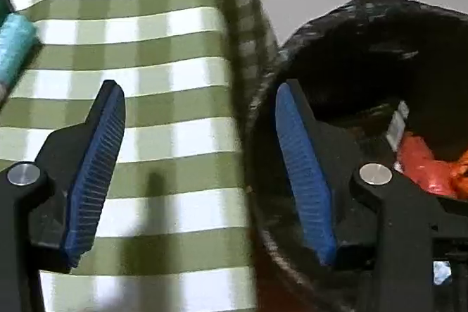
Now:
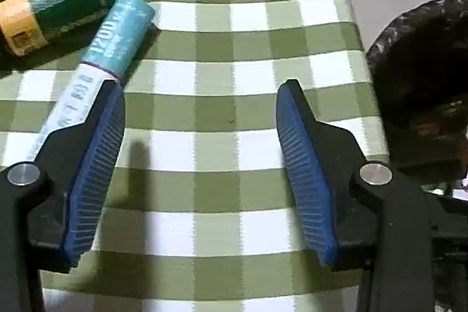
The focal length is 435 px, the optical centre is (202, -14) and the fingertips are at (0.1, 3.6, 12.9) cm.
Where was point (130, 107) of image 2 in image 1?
[12, 110]
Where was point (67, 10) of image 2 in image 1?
out of view
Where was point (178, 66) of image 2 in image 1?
[56, 74]
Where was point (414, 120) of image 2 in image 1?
[341, 124]
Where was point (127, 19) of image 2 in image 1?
[12, 35]
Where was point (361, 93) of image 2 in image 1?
[215, 95]
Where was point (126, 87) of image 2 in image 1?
[12, 93]
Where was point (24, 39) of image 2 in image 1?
out of view
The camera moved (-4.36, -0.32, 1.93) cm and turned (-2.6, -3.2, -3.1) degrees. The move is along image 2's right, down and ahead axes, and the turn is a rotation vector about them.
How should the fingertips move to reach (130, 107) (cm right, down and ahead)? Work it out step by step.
Same point in image 1: (12, 110)
Lens distortion: too large to triangulate
Depth ≈ 14.3 cm
Right of the camera ≈ -2.5 cm
Down from the camera ≈ 4.1 cm
Offset = (right, down, depth) − fingertips = (-2.5, 4.1, 14.3) − (0.1, 3.6, 12.9) = (-2.6, 0.5, 1.4) cm
Between the fingers? maybe
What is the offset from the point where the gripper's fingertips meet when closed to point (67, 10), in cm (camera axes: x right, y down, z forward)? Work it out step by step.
Same point in image 1: out of view, so can't triangulate
Depth ≈ 15.9 cm
Right of the camera ≈ -5.1 cm
Down from the camera ≈ 0.9 cm
Offset = (right, down, depth) − fingertips = (-5.1, 0.9, 15.9) − (0.1, 3.6, 12.9) = (-5.2, -2.7, 3.0) cm
Between the fingers? no
